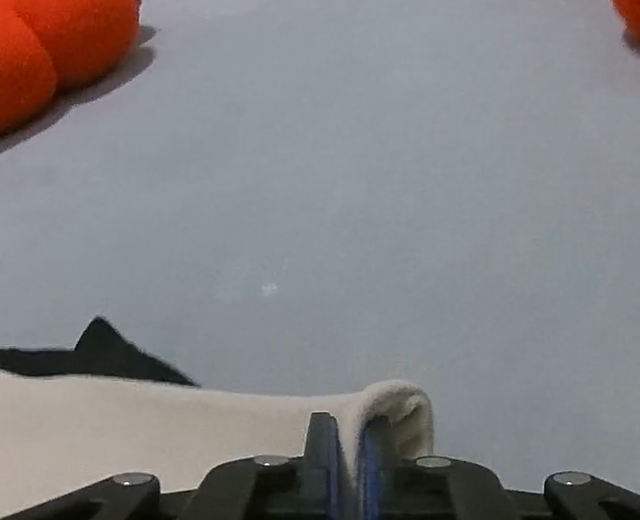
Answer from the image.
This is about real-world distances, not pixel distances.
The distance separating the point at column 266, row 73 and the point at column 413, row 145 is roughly 18.0 cm.
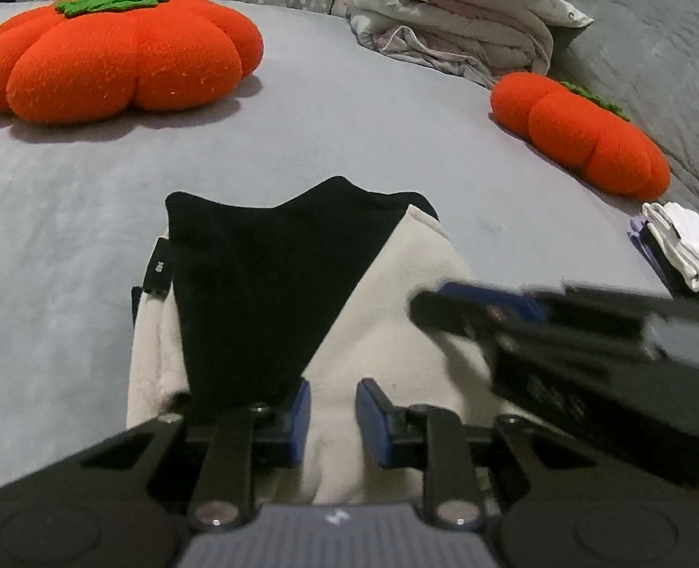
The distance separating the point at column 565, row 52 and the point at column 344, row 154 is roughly 100.5 cm.
